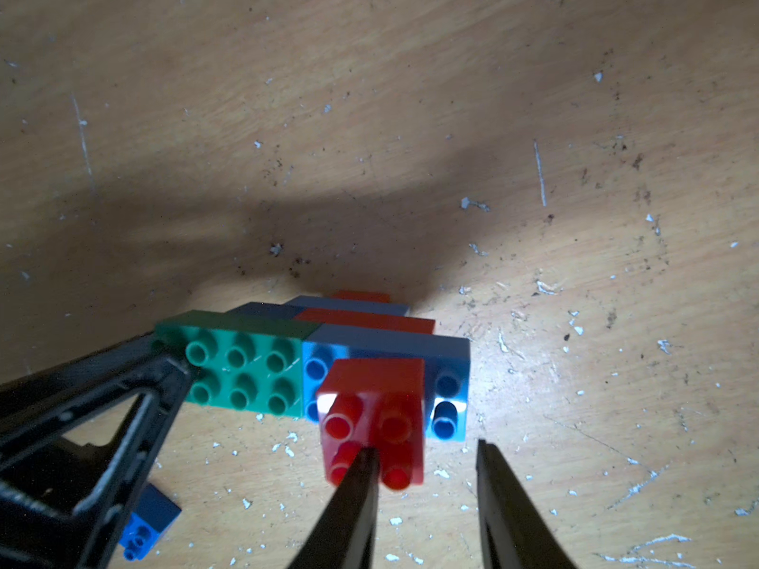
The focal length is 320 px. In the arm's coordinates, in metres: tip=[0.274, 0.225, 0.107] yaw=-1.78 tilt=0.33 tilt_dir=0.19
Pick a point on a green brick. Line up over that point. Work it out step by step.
Green brick: at (247, 350)
Going straight down, the gripper lands at: (420, 463)
Gap right in the picture: about -0.067 m
Gap up in the picture: about 0.023 m
Picture right, in the arm's axes = (cos(yaw), sin(yaw)) = (cos(-1.78), sin(-1.78)) = (-0.208, -0.978)
Picture up, in the arm's axes = (-sin(yaw), cos(yaw)) = (0.978, -0.208)
Move = gap right * picture right + gap up * picture up = -0.067 * (-0.208, -0.978) + 0.023 * (0.978, -0.208) = (0.036, 0.061) m
Goal = tip + move = (0.274, 0.225) + (0.036, 0.061) = (0.310, 0.286) m
Distance to move = sqrt(0.036^2 + 0.061^2) = 0.071 m
Lined up before the move (within 0.02 m)? 0.071 >= 0.02, so no
